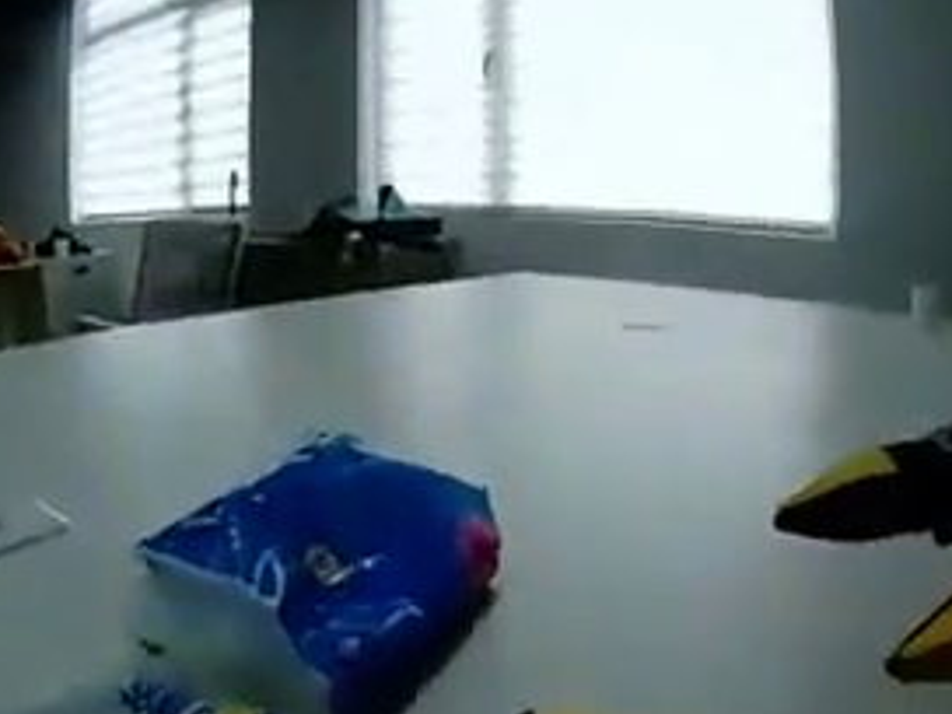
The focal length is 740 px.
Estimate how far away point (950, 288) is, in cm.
175.3
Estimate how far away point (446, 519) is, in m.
0.295
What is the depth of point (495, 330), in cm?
100.5
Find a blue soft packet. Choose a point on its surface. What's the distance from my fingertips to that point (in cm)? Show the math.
Where the fingertips would meet: at (403, 655), depth ≈ 12.4 cm
Blue soft packet: at (369, 551), depth ≈ 27.4 cm
Ahead = object depth - fingertip depth = 27.4 - 12.4 = 15.0 cm
Right of the fingertips ≈ -1.6 cm
Down from the fingertips ≈ 1.8 cm
Total distance = sqrt(ahead^2 + right^2 + down^2) = sqrt(15.0^2 + (-1.6)^2 + 1.8^2) = 15.2 cm
